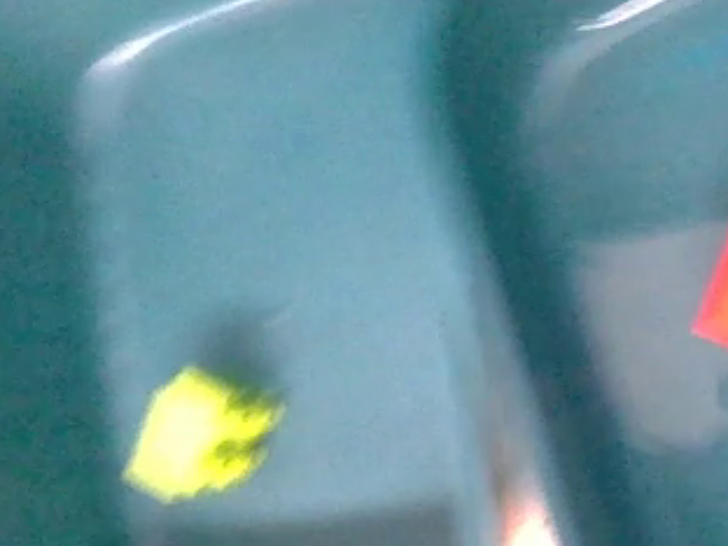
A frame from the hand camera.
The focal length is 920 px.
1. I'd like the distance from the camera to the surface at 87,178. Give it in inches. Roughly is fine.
about 14 in
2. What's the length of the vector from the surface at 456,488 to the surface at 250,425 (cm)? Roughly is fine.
about 7 cm
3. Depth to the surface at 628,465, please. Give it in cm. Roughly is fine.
about 25 cm
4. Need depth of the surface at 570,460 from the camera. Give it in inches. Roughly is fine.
about 9 in
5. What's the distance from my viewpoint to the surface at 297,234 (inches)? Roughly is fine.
about 12 in
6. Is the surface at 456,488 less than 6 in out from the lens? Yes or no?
no
